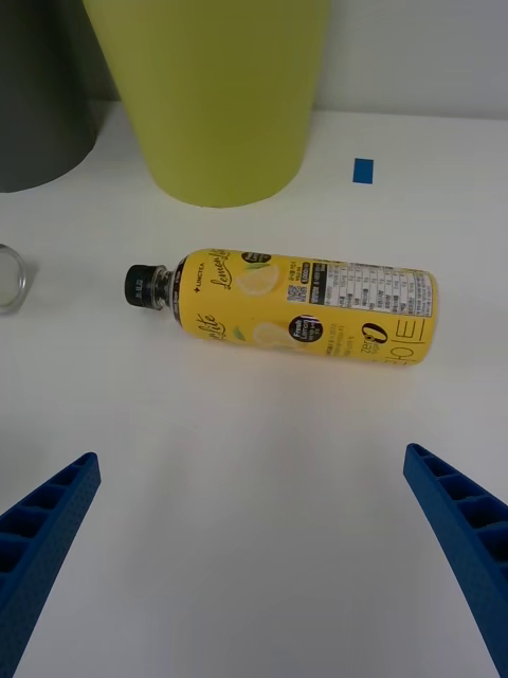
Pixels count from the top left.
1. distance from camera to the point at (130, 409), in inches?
The point at (130, 409) sits about 11.3 inches away.
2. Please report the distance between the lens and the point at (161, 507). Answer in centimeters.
I'd estimate 25.2 centimeters.
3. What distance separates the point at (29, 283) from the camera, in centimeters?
34.8 centimeters from the camera.
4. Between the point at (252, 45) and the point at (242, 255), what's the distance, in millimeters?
The distance is about 138 millimeters.
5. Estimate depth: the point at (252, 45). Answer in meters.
The depth is 0.270 meters.
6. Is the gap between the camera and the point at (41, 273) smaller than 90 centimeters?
Yes.
